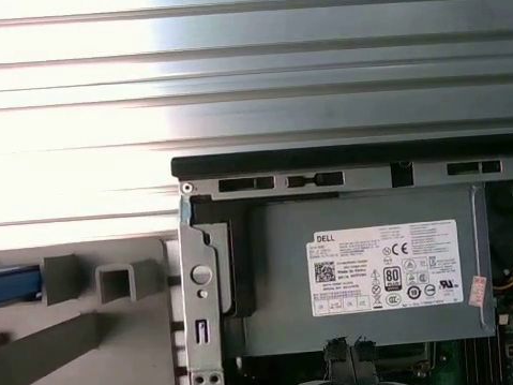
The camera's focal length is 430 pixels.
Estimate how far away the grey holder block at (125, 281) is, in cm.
34.4
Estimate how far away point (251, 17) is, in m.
0.376
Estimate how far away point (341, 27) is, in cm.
37.7
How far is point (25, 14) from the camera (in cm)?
37.4
